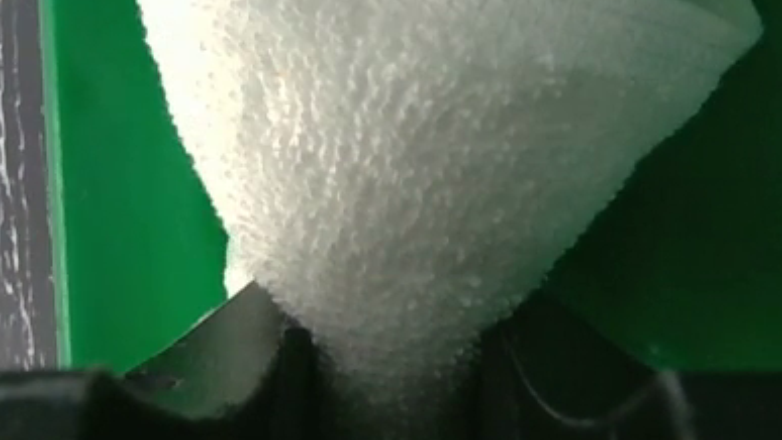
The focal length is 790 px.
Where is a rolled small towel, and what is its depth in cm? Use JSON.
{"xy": [421, 71], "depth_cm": 7.5}
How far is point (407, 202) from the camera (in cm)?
8.2
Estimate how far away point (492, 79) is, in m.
0.075
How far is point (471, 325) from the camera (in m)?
0.091
